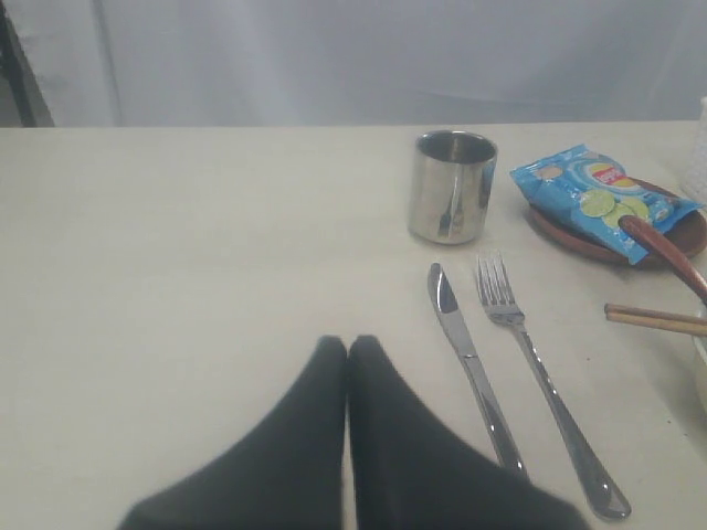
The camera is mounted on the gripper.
more remote of the spot at (212, 329) and the spot at (52, 103) ... spot at (52, 103)
the spot at (301, 444) camera depth (centimeters) ... 7.2
closer to viewer the spot at (551, 306) vs the spot at (18, 409) ... spot at (18, 409)
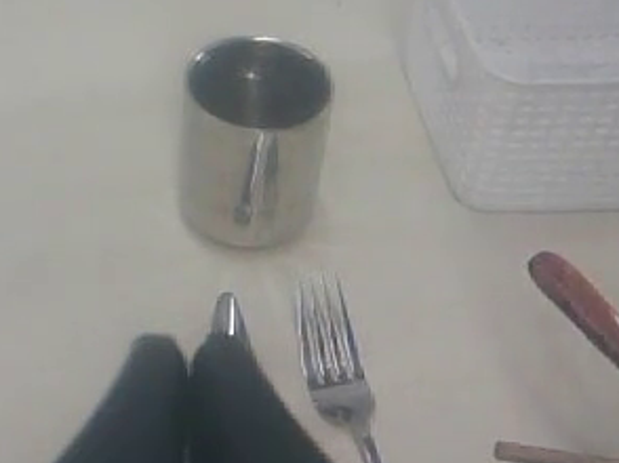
the spot at (74, 106) camera depth (centimeters) ... 55.1
closer to viewer the spot at (411, 299) vs the spot at (310, 13) ... spot at (411, 299)
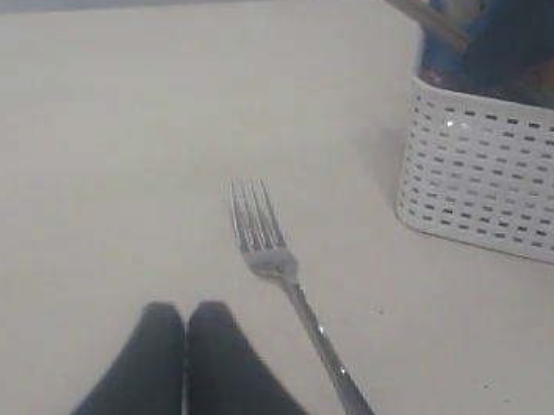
the spot at (210, 30) camera depth (centimeters) ... 63.9
closer to viewer the spot at (352, 198) vs the spot at (543, 160) ... spot at (543, 160)
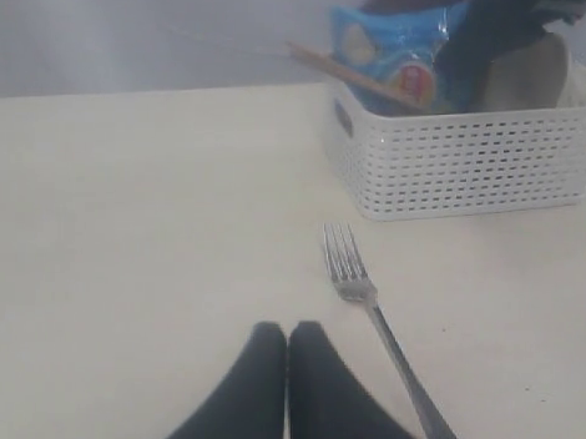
the spot at (277, 251) camera depth (centimeters) ... 43.3
closer to viewer the spot at (43, 190) vs the spot at (427, 414) ... spot at (427, 414)
